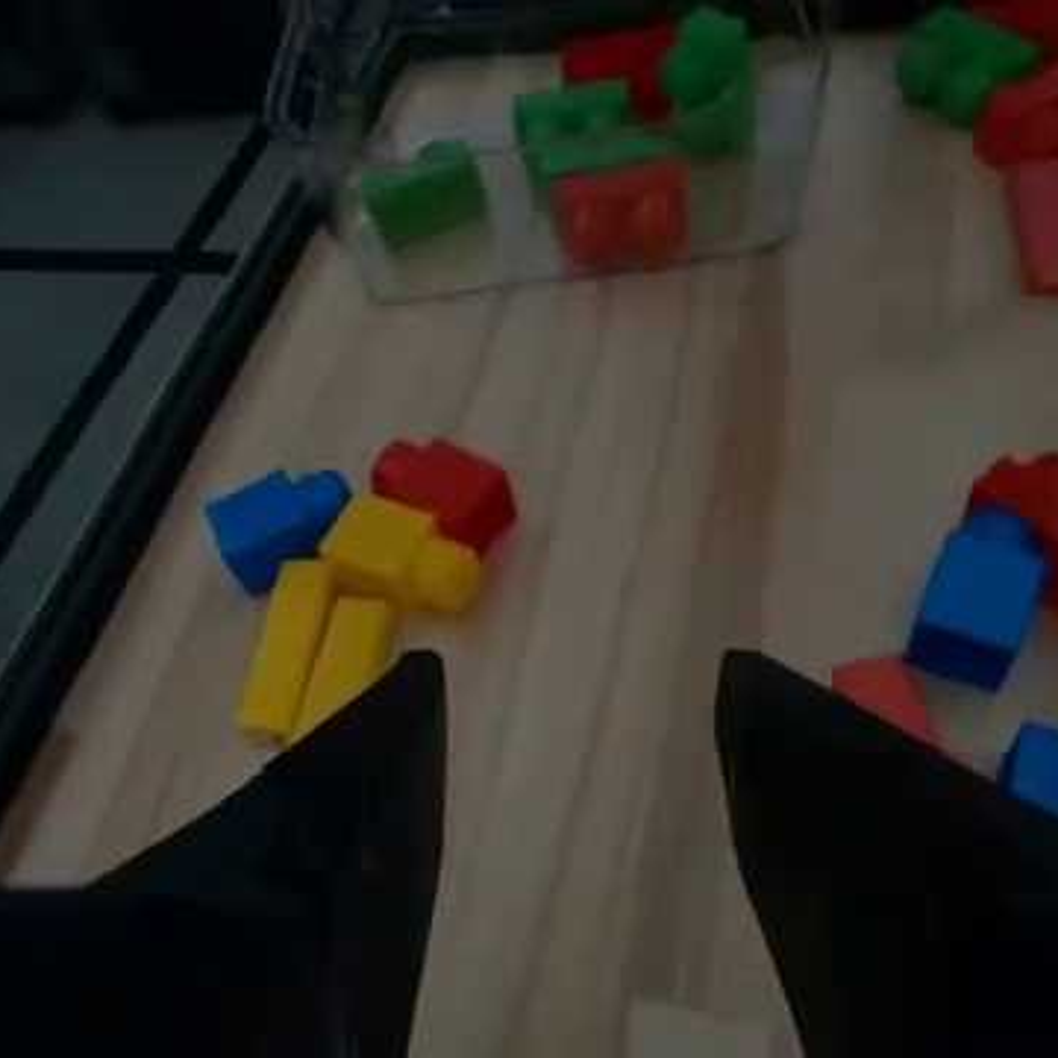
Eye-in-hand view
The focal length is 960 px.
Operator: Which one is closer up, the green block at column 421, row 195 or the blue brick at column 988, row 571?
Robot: The blue brick.
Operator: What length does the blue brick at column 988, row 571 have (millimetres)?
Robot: ~58 mm.
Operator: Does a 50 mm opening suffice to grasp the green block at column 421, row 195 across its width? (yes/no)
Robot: Yes.
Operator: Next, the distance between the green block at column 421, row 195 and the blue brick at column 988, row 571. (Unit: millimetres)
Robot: ~337 mm.
